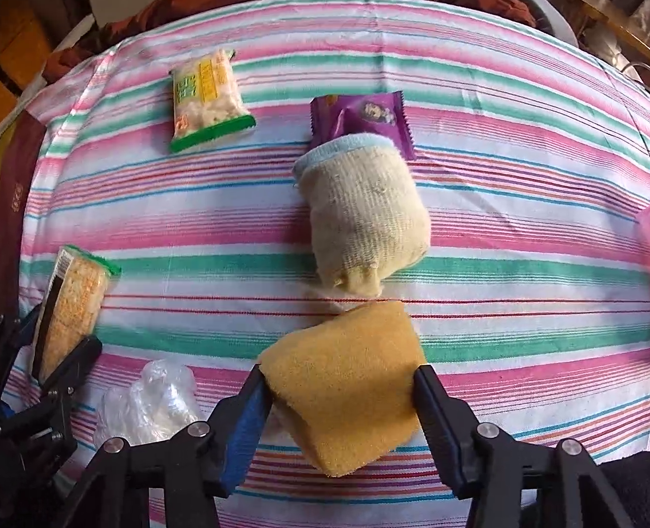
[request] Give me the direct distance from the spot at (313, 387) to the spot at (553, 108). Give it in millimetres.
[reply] 298 millimetres
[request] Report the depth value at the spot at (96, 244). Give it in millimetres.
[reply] Its depth is about 176 millimetres.
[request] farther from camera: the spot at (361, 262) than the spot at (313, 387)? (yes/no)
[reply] Yes
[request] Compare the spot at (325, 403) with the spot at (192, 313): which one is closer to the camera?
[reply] The spot at (325, 403) is closer to the camera.
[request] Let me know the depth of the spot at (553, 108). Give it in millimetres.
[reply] I'd say 190 millimetres.
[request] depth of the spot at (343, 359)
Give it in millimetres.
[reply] About 107 millimetres from the camera.
